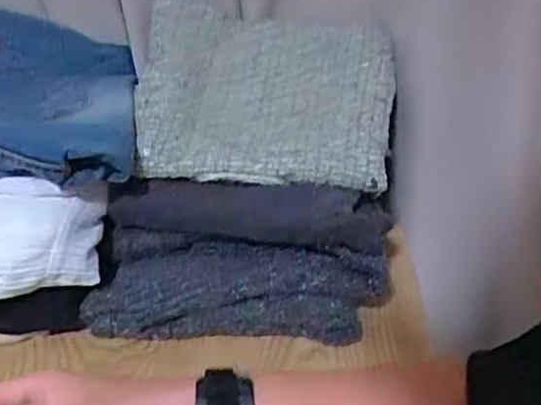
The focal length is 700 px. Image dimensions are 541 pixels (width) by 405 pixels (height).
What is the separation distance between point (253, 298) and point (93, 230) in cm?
14.8

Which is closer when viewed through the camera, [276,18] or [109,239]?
[109,239]

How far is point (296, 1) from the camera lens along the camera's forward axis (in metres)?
0.695

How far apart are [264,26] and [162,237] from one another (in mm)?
239

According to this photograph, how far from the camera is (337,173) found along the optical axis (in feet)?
1.916

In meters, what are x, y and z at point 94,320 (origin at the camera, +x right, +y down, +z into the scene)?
(-0.154, 0.103, 0.608)

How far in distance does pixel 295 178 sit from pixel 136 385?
0.749 feet

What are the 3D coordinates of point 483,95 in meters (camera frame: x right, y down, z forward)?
(0.214, -0.107, 0.706)

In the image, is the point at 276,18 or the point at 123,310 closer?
the point at 123,310

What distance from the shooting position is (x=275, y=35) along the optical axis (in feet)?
2.271

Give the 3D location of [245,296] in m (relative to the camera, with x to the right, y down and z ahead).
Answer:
(-0.021, 0.079, 0.582)

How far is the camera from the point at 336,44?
0.671 metres

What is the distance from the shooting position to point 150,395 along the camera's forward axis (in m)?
0.432

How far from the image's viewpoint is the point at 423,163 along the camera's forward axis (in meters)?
0.716

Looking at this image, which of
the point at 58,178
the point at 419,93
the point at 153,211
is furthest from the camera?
the point at 419,93

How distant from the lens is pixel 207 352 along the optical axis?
0.595 meters

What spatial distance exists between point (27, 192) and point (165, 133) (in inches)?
5.01

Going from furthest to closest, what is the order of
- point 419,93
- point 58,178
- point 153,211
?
point 419,93, point 153,211, point 58,178

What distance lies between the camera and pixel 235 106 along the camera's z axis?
0.645 meters

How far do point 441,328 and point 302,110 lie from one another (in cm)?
35.2

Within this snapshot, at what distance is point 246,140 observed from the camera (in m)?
0.611

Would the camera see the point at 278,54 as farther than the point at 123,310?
Yes

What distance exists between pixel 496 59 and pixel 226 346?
381mm
